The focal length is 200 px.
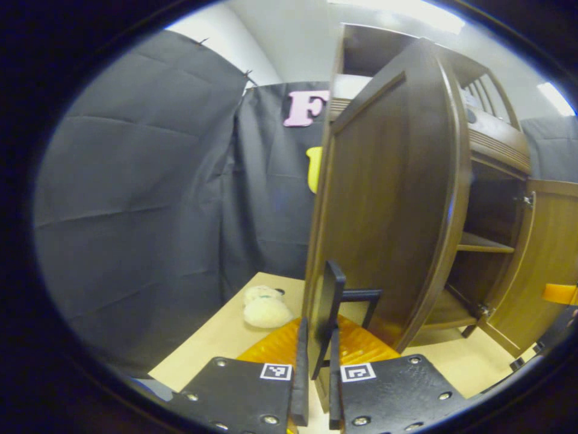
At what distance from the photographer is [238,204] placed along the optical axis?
1134 mm

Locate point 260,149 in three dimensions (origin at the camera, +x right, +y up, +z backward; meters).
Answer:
(-0.183, 0.462, -1.095)

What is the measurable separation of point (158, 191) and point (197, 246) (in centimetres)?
42.7

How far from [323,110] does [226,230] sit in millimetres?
1045

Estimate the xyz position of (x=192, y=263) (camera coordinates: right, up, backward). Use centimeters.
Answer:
(-57.4, -30.1, -100.9)

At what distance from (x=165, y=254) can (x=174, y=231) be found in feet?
0.500

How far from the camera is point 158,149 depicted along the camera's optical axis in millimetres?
743

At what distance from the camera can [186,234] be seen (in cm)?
98.0

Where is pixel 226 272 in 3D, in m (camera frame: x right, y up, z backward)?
(-0.432, -0.415, -1.203)

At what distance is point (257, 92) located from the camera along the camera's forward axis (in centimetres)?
106.6

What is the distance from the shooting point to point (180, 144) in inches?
34.20

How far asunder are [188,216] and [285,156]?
677 millimetres

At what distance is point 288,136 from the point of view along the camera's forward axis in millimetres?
1064

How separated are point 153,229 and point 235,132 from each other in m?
0.816

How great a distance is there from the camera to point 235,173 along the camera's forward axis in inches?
44.40

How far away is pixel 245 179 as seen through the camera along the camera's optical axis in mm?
1108

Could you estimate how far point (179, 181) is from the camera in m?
0.918

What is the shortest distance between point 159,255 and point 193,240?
0.243 metres
